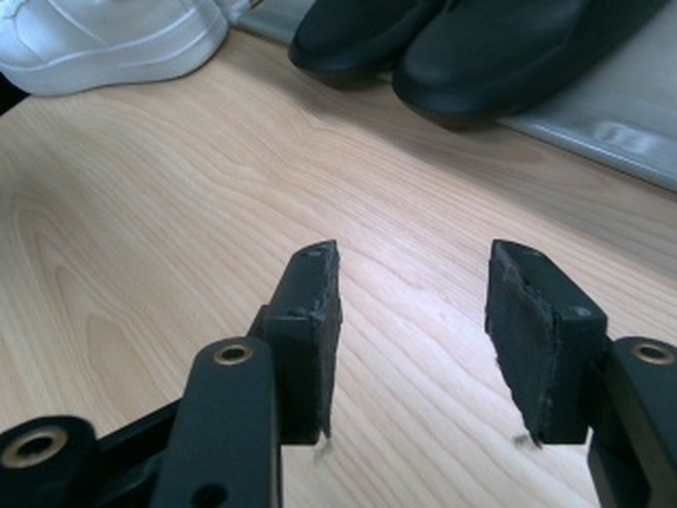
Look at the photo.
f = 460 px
Of pixel (214, 189) and pixel (519, 375), the one with the larger depth is pixel (214, 189).
From pixel (174, 411) to pixel (316, 360) it is 2.2 centimetres.
The direct distance between pixel (320, 30) and pixel (170, 396) works out to 23.5 centimetres.
From where the picture was taken, pixel (316, 360) is about 7.4 centimetres away.
The distance from the camera to pixel (320, 30) is 29.8 centimetres.
